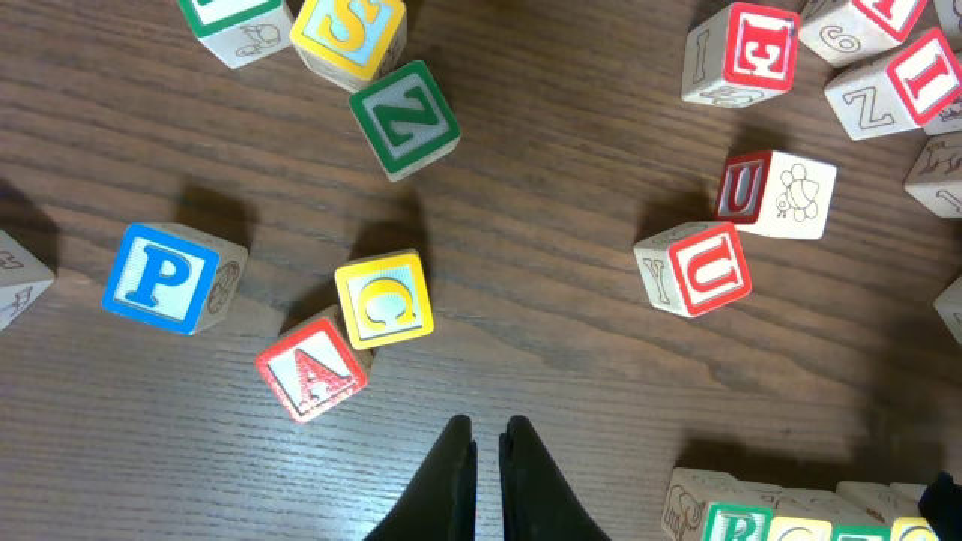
After mirroring the image horizontally, which of the two has the smaller x coordinate, the block at 178,265 or the yellow cube at 382,286?
The yellow cube.
Looking at a transparency of this image from the side where it reads correctly, is the block at 178,265 to the right or left?
Left.
